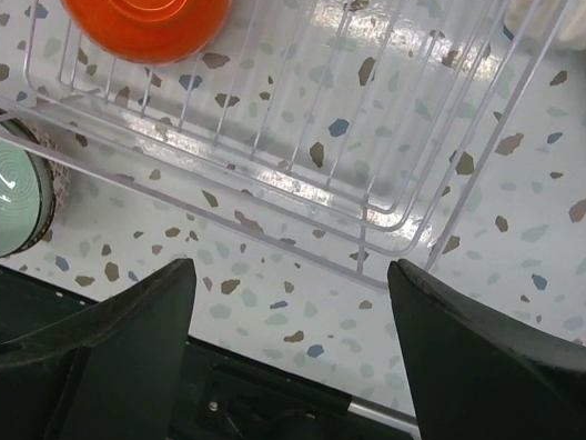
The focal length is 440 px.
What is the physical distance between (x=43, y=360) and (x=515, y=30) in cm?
31.9

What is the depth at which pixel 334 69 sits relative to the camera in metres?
0.321

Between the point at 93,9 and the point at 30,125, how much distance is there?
0.118m

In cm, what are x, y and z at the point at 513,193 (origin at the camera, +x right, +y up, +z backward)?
(16.7, 2.0, -32.8)

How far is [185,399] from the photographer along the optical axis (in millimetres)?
420

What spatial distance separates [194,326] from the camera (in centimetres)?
40.3

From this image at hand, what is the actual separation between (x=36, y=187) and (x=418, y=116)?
279 mm

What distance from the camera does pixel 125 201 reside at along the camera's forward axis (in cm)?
37.7

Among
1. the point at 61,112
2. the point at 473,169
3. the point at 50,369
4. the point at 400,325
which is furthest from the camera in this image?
the point at 61,112

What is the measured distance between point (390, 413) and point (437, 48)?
31.4cm

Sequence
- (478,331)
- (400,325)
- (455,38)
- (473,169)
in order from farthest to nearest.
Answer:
1. (473,169)
2. (455,38)
3. (400,325)
4. (478,331)

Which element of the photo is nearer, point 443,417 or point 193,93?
point 443,417

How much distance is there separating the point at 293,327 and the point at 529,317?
0.646 feet

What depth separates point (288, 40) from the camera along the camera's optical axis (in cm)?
32.0

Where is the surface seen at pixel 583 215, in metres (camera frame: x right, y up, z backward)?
(0.219, 0.004, -0.325)

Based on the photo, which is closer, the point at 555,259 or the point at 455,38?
the point at 455,38

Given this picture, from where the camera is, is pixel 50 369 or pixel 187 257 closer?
pixel 50 369

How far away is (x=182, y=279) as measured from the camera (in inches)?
5.19

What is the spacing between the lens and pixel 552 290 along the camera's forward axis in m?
0.346

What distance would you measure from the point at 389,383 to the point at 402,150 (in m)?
0.208

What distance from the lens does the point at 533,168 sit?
1.052 ft

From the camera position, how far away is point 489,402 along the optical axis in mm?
73

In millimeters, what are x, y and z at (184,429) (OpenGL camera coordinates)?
(-106, -205, -429)
